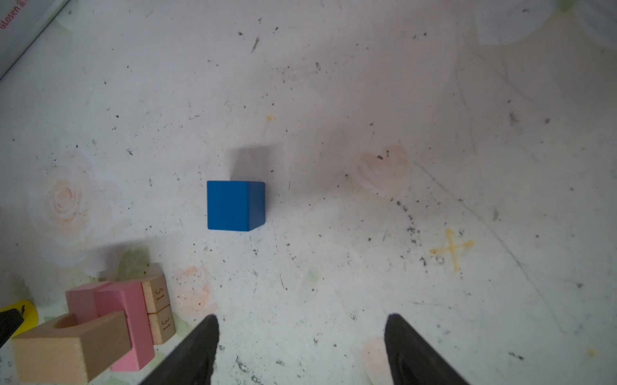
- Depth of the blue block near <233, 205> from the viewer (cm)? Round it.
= 14
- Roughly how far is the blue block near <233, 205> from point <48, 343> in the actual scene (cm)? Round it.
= 14
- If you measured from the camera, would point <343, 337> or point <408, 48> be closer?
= point <408, 48>
